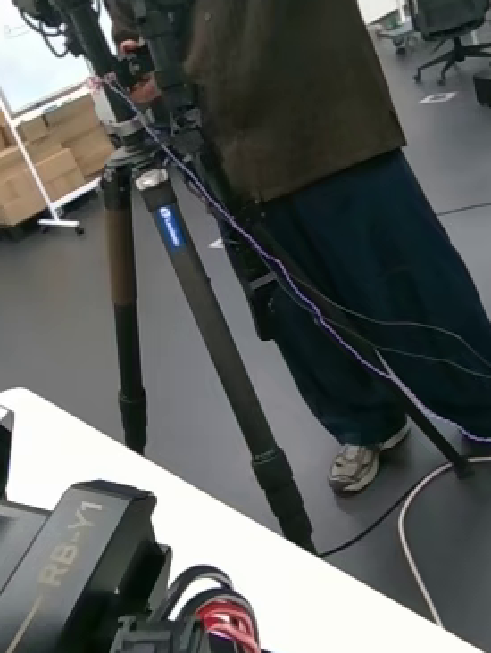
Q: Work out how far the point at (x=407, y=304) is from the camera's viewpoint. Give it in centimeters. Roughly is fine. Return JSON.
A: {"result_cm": 139}
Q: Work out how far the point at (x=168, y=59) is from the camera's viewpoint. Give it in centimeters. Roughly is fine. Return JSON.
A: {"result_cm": 85}
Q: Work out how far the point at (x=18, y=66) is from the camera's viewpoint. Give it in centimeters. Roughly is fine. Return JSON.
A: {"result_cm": 438}
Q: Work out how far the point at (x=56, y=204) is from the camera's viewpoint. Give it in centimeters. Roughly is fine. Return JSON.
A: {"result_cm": 490}
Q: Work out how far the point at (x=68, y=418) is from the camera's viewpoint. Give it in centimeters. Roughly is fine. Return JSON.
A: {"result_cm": 102}
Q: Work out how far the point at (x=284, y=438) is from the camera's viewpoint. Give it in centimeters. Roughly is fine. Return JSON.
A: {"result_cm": 206}
